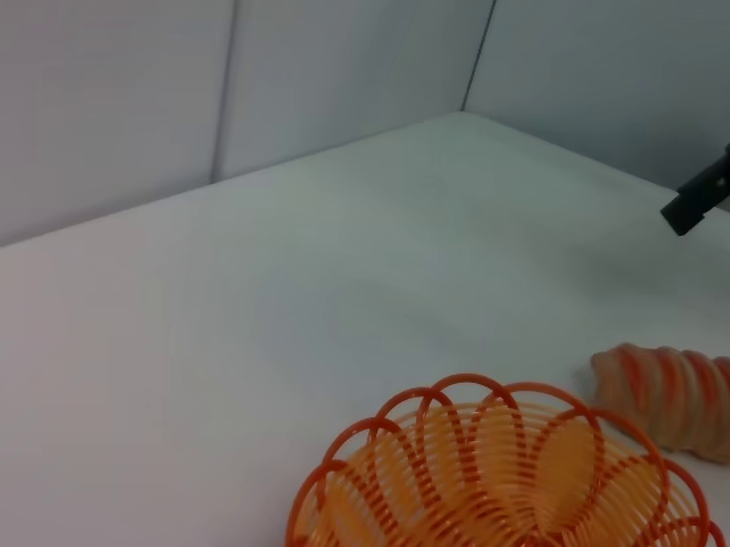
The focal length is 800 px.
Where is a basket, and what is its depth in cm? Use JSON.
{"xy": [510, 482], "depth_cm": 32.5}
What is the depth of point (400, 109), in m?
0.749
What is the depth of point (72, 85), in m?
0.421
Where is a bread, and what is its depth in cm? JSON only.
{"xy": [722, 405], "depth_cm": 38.5}
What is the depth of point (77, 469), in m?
0.304
